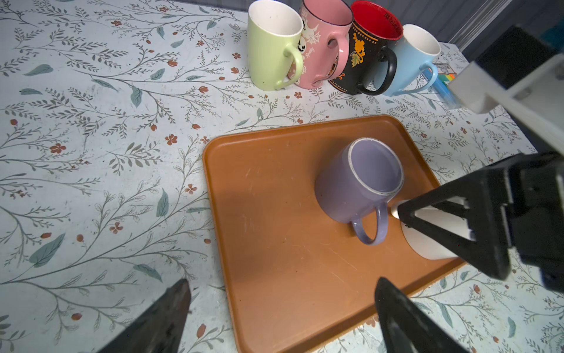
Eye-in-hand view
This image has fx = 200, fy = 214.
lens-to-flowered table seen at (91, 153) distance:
10.0 inches.
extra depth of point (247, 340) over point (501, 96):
3.0 inches.
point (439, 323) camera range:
10.4 inches.
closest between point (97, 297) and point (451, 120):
Point (97, 297).
